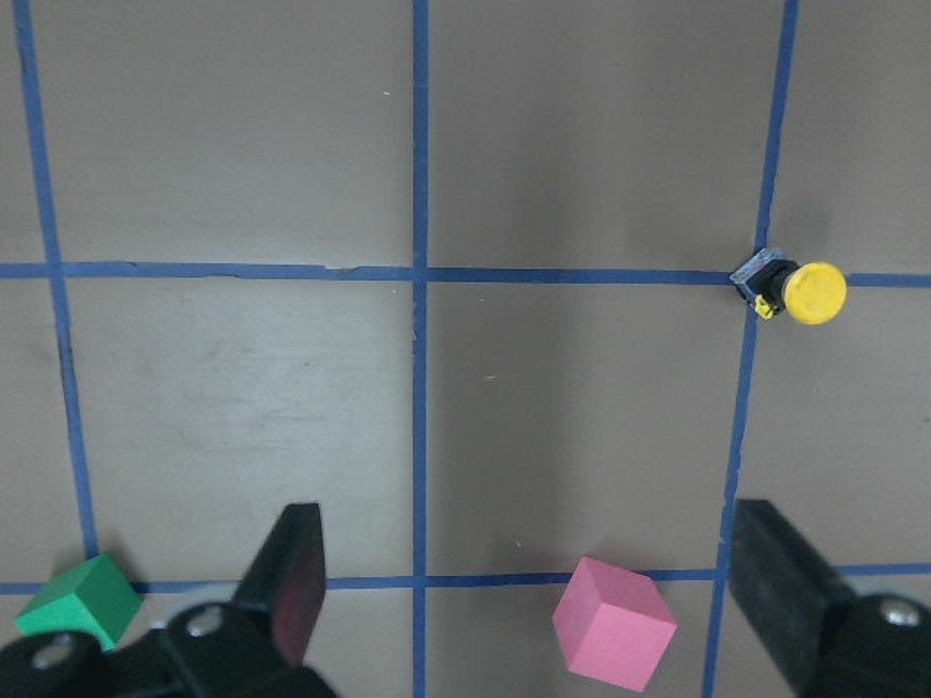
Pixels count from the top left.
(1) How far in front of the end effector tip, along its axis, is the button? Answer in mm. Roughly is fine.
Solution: Around 268 millimetres
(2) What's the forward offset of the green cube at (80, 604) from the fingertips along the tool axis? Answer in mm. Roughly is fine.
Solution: Around 260 millimetres
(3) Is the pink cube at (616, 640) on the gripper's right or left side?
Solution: Right
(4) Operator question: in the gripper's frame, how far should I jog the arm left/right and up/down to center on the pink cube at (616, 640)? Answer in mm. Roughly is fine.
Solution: Right: 80 millimetres, down: 229 millimetres
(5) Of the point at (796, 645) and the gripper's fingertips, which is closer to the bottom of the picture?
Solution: The point at (796, 645)
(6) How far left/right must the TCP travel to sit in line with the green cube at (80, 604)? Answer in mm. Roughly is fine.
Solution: Left: 287 millimetres
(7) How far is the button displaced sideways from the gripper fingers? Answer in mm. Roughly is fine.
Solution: Right: 175 millimetres
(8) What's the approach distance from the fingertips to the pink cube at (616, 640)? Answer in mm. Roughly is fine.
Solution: Around 279 millimetres
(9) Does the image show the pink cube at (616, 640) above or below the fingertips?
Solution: Below
